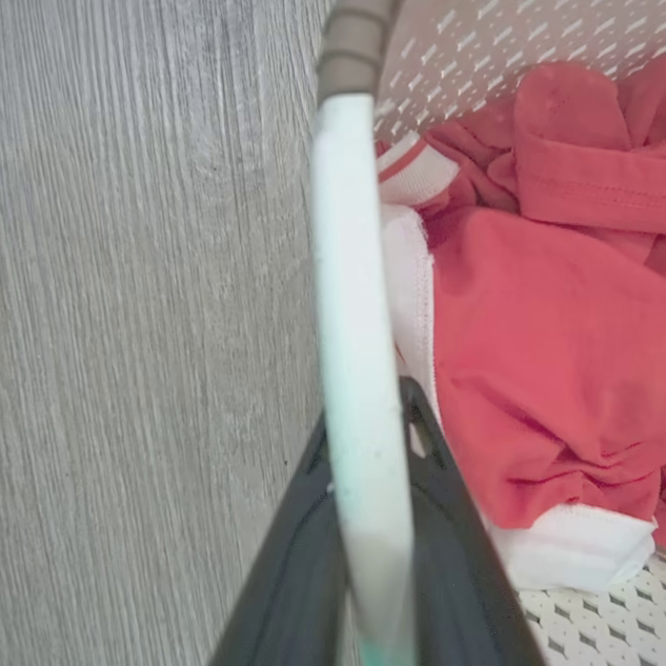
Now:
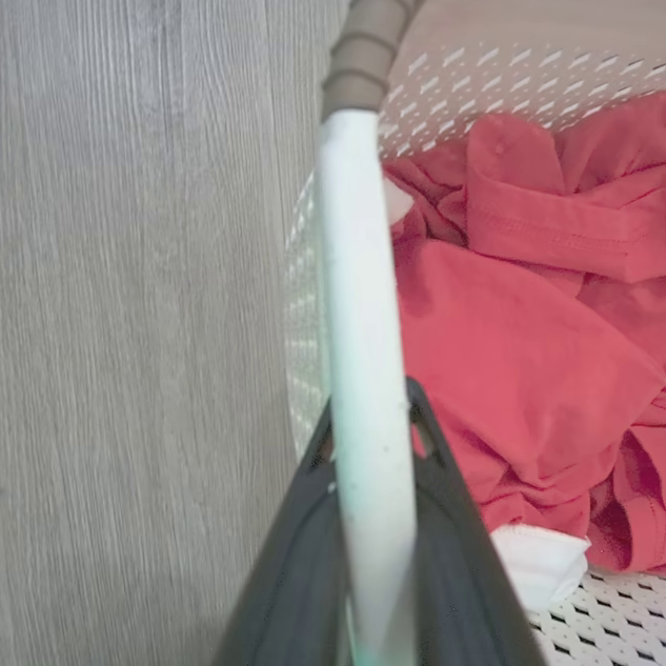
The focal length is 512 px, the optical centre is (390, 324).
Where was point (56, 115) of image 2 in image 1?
[49, 195]
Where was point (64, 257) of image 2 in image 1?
[77, 440]
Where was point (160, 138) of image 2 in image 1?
[226, 217]
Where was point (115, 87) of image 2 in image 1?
[146, 137]
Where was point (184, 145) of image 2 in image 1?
[267, 225]
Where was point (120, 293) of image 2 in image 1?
[173, 491]
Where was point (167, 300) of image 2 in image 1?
[251, 493]
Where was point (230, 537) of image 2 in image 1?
out of view
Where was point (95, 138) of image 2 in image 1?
[117, 228]
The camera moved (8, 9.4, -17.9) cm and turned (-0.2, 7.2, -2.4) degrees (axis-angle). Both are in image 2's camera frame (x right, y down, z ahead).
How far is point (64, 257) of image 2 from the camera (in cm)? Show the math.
Same point in image 1: (77, 440)
Lens distortion: small
Corrected for the turn = (77, 440) rotated by (0.2, -7.2, 2.4) degrees = (-24, 433)
Shift in y = 433 - 257 = 176 px
Pixels from centre = 433 - 324 = 109 px
Depth = (focal length · move down - pixels from centre · move ahead) / shift = (512 · 9.4 - 109 · (-17.9)) / 176 = (4812.8 - (-1951.1)) / 176 = 6763.9 / 176 = 38.4 cm
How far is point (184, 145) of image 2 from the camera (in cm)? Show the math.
Same point in image 1: (267, 225)
Lens distortion: small
Corrected for the turn = (267, 225) rotated by (0.2, -7.2, 2.4) degrees = (201, 213)
Shift in y = 213 - 145 = 68 px
Pixels from centre = 213 - 324 = -111 px
Depth = (focal length · move down - pixels from centre · move ahead) / shift = (512 · 9.4 - (-111) · (-17.9)) / 68 = (4812.8 - 1986.9) / 68 = 2825.9 / 68 = 41.6 cm
